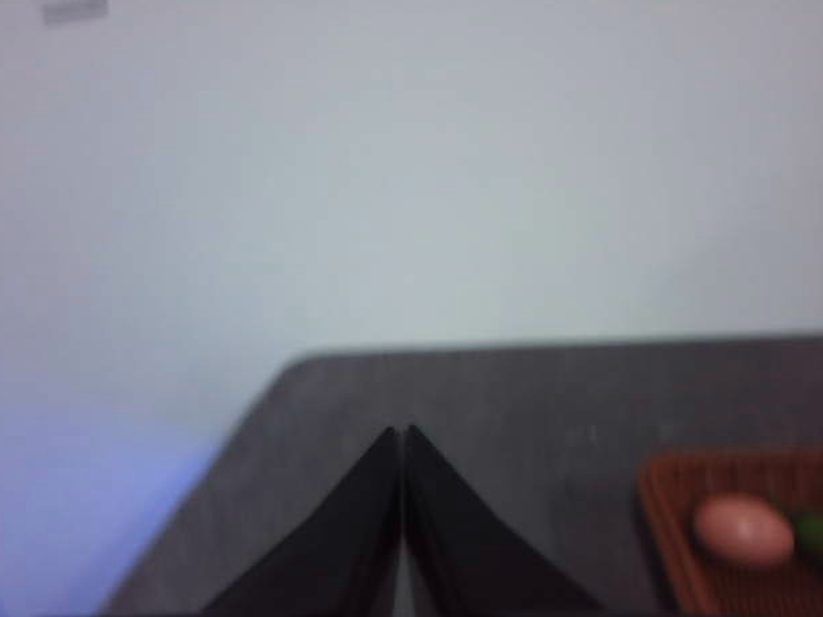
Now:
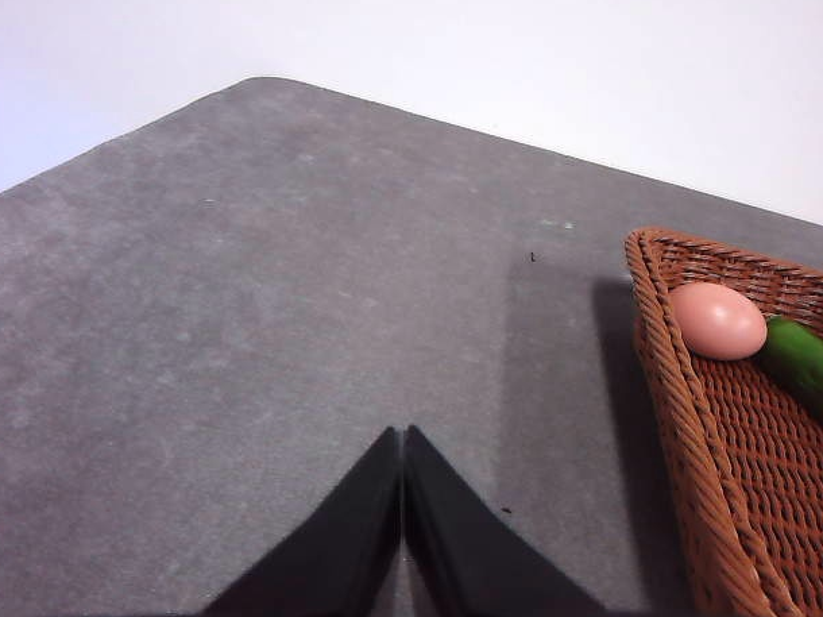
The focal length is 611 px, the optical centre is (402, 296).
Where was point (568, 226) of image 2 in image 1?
[594, 434]
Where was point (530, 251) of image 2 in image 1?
[564, 480]
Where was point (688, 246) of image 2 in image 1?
[697, 467]
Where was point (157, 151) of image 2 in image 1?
[225, 487]
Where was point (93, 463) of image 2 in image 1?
out of view
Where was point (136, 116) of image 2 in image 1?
[200, 419]
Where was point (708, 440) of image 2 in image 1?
out of view
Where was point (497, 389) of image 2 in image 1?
out of view
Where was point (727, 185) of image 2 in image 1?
[731, 327]
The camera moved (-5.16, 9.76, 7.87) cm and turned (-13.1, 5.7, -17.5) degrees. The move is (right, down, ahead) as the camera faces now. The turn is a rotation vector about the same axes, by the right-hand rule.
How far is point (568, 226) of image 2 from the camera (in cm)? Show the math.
Match in image 1: (594, 434)
Lens distortion: small
With the camera's turn undone = (594, 434) rotated by (13.1, -5.7, 17.5) degrees = (498, 332)
Disparity in y = 332 - 226 = 106 px
Pixels from centre = 332 - 296 = 36 px
Depth = (focal length * move down - pixels from centre * move ahead) / disparity = (611 * 9.76 - 36 * 7.87) / 106 = (5963.36 - 283.32) / 106 = 5680.04 / 106 = 53.6 cm
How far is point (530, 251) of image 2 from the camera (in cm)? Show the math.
Match in image 1: (564, 480)
Lens distortion: small
With the camera's turn undone = (564, 480) rotated by (13.1, -5.7, 17.5) degrees = (457, 363)
Disparity in y = 363 - 251 = 112 px
Pixels from centre = 363 - 296 = 67 px
Depth = (focal length * move down - pixels from centre * move ahead) / disparity = (611 * 9.76 - 67 * 7.87) / 112 = (5963.36 - 527.29) / 112 = 5436.07 / 112 = 48.5 cm
